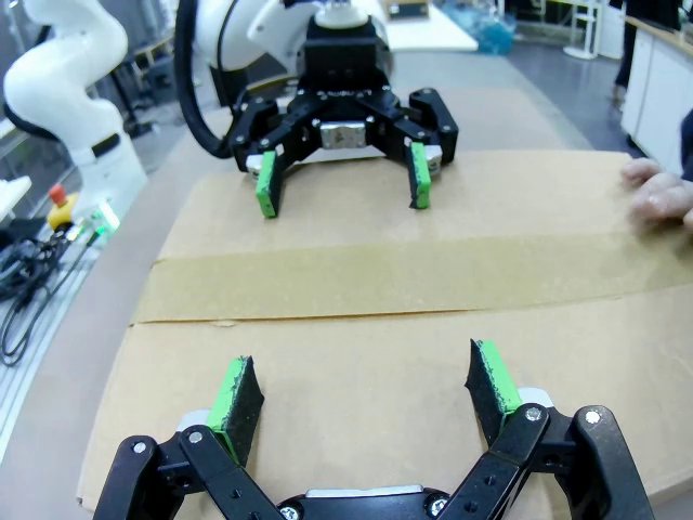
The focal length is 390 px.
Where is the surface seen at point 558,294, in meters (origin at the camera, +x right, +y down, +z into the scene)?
(0.095, 0.011, 0.160)

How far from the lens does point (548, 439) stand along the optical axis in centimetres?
8.3

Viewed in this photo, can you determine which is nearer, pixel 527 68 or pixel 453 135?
pixel 453 135

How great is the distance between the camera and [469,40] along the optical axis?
1147 mm

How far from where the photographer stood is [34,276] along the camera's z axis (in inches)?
23.26

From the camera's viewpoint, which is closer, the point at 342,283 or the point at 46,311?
the point at 342,283

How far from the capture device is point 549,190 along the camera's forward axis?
0.732ft

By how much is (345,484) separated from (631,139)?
122.04 inches

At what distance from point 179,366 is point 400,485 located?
0.10 metres

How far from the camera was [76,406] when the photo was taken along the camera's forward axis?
268 millimetres

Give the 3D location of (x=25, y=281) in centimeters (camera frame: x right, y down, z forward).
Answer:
(-62.1, 2.1, 58.6)

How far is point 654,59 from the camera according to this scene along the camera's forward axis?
1.64 m

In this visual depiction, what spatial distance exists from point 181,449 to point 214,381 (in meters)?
0.06

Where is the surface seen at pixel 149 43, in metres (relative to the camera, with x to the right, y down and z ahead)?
(-2.302, -2.653, 3.700)

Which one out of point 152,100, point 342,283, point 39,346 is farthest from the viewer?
point 152,100

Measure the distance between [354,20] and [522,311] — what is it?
0.21 meters

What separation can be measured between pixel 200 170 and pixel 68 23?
338mm

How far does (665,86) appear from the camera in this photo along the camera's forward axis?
1621mm

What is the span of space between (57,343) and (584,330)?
0.43 m

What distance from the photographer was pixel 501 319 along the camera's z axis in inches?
6.11

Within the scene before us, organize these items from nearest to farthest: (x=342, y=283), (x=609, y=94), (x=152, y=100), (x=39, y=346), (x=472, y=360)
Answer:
(x=472, y=360)
(x=342, y=283)
(x=39, y=346)
(x=609, y=94)
(x=152, y=100)

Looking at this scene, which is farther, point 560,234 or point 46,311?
point 46,311

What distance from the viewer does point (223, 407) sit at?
0.343 feet
